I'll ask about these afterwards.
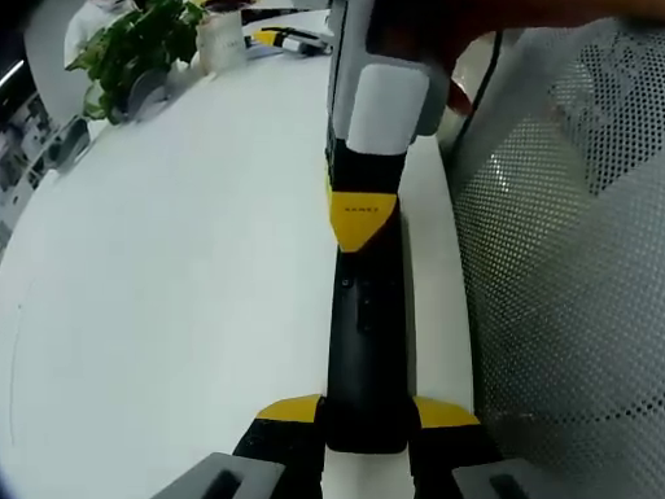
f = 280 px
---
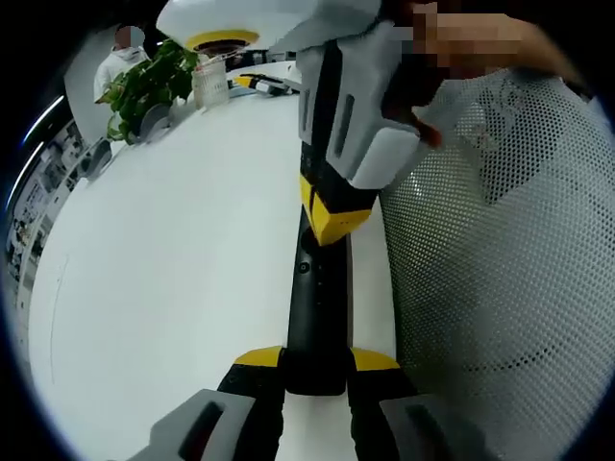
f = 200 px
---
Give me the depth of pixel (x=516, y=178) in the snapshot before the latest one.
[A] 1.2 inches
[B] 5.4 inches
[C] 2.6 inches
[B]
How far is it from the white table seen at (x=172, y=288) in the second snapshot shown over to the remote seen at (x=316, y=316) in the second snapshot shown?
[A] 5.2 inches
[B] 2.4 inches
[A]
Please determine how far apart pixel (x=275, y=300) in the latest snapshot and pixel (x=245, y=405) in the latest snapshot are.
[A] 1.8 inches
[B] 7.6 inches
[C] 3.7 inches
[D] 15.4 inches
[C]
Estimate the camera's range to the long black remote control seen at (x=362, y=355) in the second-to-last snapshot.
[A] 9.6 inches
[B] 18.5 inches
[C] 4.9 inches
[C]
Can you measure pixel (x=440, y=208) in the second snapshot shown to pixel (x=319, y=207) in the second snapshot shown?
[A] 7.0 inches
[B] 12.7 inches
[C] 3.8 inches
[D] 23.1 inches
[C]
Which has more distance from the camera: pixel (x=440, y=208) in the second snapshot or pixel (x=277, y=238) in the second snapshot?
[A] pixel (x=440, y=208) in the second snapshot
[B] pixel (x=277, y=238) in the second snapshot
[B]
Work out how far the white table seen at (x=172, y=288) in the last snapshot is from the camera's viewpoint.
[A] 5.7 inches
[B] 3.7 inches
[A]
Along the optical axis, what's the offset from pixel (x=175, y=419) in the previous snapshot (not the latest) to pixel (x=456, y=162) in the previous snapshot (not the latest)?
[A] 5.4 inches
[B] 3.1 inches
[B]
